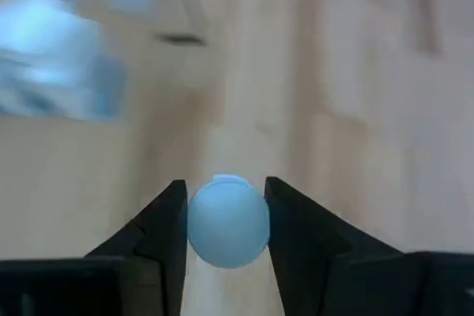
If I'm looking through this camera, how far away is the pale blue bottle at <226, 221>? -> 0.094 metres.
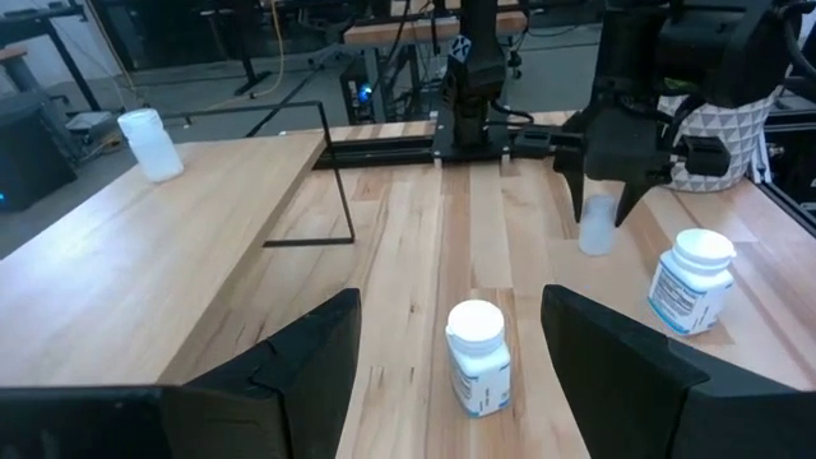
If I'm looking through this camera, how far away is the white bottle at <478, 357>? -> 0.288 metres.
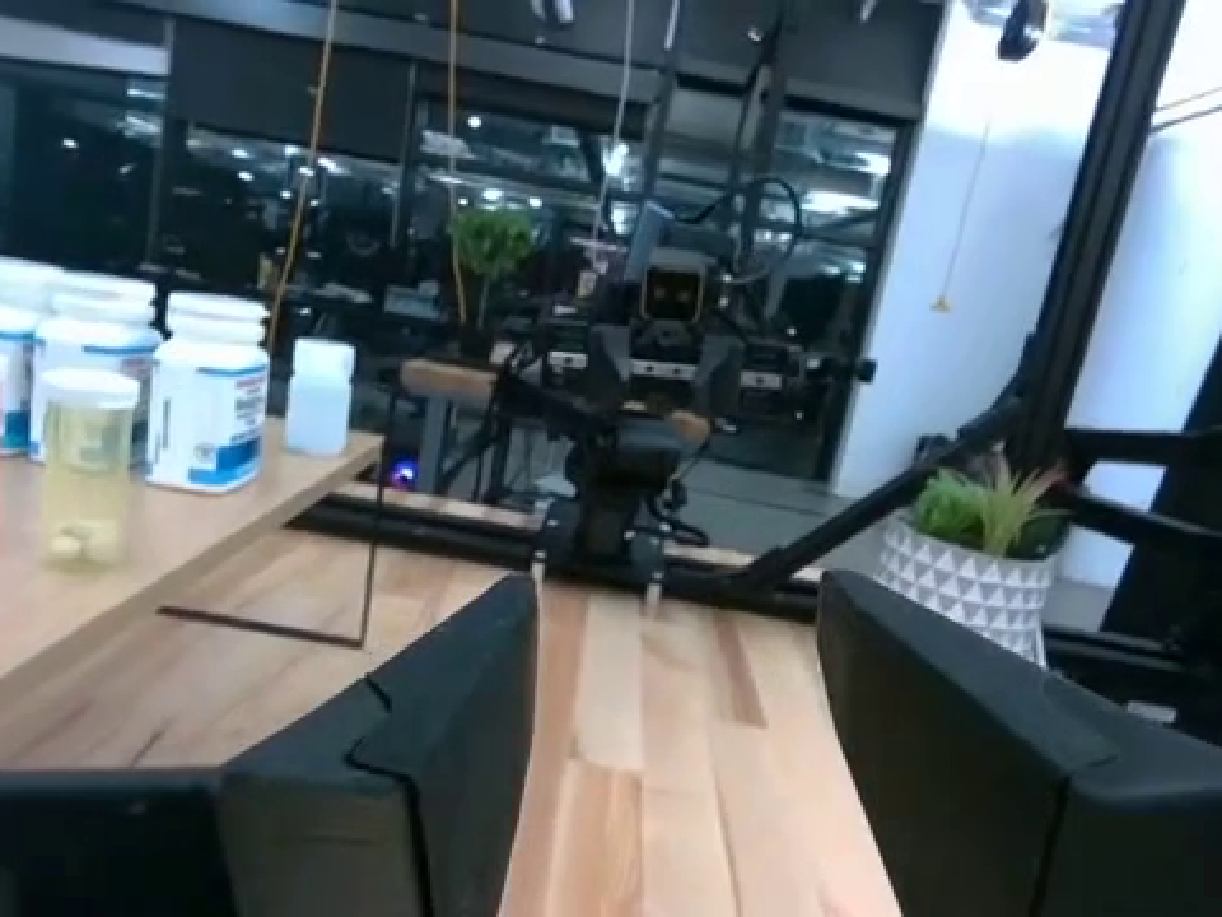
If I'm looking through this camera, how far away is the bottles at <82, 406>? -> 0.250 metres.
